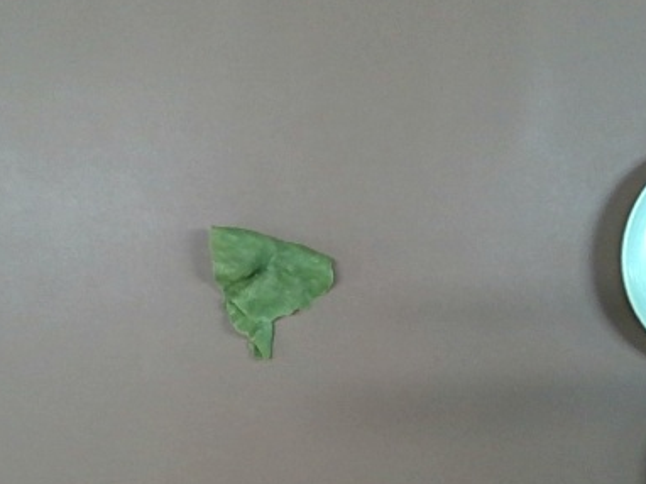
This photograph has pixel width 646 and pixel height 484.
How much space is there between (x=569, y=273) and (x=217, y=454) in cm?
35.2

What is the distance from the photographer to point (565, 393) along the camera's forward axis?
0.60 metres

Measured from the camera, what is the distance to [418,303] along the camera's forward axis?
23.14 inches

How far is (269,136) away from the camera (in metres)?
0.58

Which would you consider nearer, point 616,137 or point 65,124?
point 65,124

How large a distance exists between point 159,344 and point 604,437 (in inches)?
16.09

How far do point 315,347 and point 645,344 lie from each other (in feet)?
0.96

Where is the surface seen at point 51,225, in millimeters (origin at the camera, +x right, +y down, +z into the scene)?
(-239, -14, 562)

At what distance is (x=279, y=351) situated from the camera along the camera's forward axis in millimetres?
577

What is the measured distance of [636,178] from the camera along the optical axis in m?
0.61

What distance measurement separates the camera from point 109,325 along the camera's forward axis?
22.20 inches

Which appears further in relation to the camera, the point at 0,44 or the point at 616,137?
the point at 616,137

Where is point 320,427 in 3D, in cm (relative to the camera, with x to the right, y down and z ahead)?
(-0.2, 16.6, 57.8)

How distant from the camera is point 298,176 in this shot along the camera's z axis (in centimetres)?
58.2

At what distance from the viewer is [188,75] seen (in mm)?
576

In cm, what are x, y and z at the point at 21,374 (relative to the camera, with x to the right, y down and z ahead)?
(-27.0, 11.8, 55.6)

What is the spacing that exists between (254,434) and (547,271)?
11.68 inches

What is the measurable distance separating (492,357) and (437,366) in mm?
50

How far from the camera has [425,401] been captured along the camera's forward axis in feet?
1.92

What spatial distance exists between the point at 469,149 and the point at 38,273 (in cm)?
39.4
